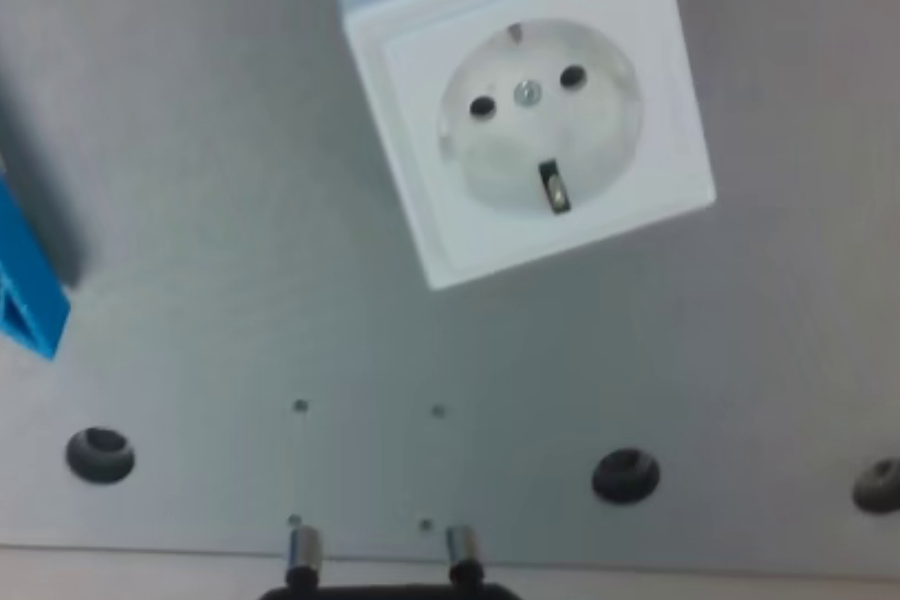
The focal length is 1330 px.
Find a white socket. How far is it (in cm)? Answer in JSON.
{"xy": [512, 27], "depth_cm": 25.4}
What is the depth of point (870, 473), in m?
0.361
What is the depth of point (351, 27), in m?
0.255
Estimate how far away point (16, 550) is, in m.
0.368
